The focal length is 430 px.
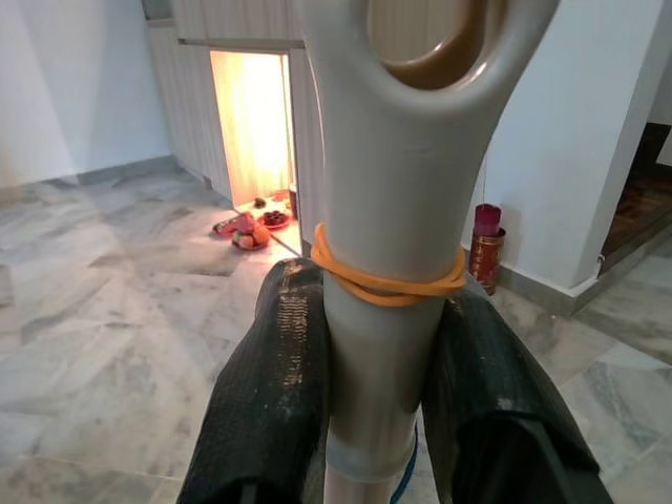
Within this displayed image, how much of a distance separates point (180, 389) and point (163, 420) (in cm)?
9.9

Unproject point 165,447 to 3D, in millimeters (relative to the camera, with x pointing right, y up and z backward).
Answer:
(-406, -456, -987)

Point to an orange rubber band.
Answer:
(389, 285)

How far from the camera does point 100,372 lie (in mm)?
1199

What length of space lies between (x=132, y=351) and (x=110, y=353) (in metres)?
0.063

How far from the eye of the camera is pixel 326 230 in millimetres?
65

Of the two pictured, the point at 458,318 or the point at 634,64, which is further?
the point at 634,64

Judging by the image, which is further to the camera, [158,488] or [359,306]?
[158,488]

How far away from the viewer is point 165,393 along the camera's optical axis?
1.127 meters

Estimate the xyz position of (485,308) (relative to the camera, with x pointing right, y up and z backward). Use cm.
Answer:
(2.8, -1.1, -8.1)

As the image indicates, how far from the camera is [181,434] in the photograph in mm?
1018

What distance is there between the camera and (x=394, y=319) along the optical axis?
2.56 inches

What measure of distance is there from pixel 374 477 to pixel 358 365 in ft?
0.117

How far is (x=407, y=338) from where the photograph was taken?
0.222 ft

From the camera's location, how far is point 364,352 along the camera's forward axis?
0.232ft

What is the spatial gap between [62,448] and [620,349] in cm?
149.2

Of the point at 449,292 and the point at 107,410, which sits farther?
the point at 107,410

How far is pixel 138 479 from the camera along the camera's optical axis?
36.52 inches
